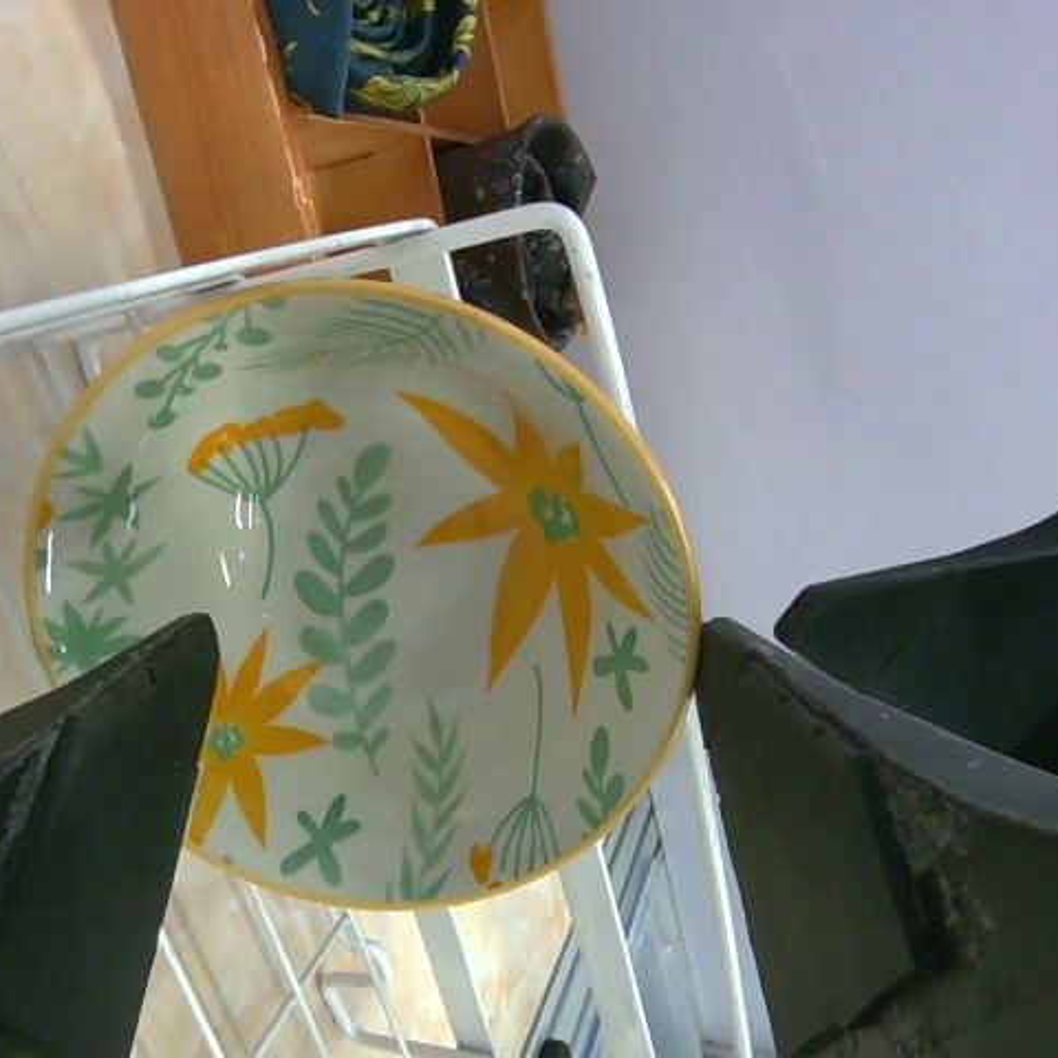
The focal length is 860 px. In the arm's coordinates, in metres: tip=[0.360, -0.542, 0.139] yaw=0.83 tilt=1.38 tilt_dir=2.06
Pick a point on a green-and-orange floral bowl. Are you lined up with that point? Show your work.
Green-and-orange floral bowl: pixel (362, 596)
Going straight down, the gripper lands at: (29, 685)
Gap right in the image: about 0.021 m
Gap up in the image: about 0.016 m
Image right, in the arm's axes = (cos(yaw), sin(yaw)) = (cos(0.83), sin(0.83)) = (0.675, 0.738)
Image up, in the arm's axes = (-sin(yaw), cos(yaw)) = (-0.738, 0.675)
Move = gap right * image right + gap up * image up = 0.021 * (0.675, 0.738) + 0.016 * (-0.738, 0.675) = (0.002, 0.026) m
Goal = tip + move = (0.360, -0.542) + (0.002, 0.026) = (0.362, -0.516) m
Distance to move = sqrt(0.002^2 + 0.026^2) = 0.026 m
Lined up (within 0.02 m)? 0.026 >= 0.02, so no
